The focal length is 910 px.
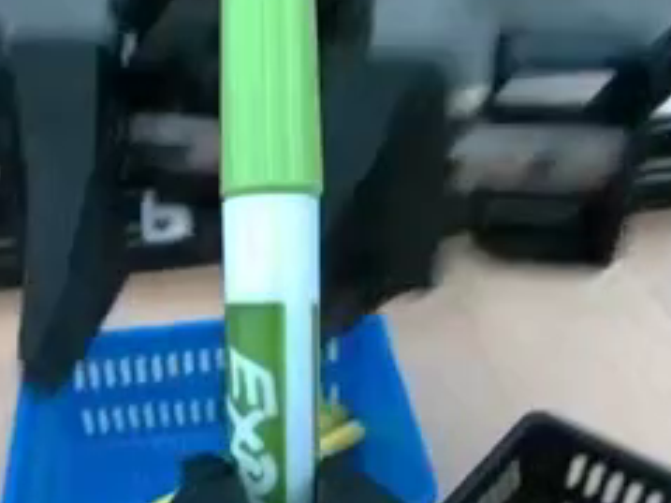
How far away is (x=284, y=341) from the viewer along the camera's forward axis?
100 millimetres

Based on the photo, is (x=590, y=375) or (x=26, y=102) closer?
(x=26, y=102)

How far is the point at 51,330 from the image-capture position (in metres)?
0.152

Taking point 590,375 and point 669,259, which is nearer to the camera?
point 590,375

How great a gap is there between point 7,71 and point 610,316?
0.356m

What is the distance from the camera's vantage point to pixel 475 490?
318 mm

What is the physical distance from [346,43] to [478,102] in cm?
3.2

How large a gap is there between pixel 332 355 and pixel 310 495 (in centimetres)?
30.9

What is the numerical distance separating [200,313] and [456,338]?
0.131 m

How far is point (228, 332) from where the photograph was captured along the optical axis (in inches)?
4.04

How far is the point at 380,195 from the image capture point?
194 millimetres

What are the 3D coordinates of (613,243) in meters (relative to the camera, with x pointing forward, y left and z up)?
(0.221, -0.062, 0.001)

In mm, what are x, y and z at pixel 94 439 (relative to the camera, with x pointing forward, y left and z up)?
(397, 109, -85)

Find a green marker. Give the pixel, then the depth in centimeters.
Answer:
(276, 15), 10.6 centimeters

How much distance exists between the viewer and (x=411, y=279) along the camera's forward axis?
8.31 inches

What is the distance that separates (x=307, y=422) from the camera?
3.93 inches

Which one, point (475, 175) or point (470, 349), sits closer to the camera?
point (475, 175)

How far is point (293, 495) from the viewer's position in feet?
0.317
